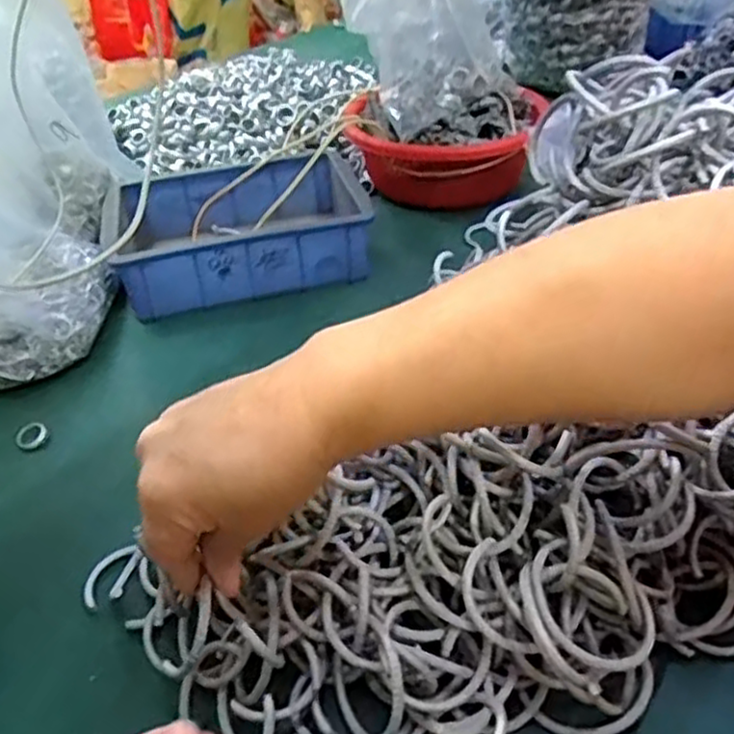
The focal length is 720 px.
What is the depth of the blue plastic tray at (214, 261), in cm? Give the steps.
Endpoints: (111, 261), (373, 210)
True size ≈ 27.1 cm
Apparent size = √((373 - 111)² + (261 - 210)²) = 267 px
Depth = focal length · true size / apparent size = 720 · 27.1 / 267 = 73.1 cm
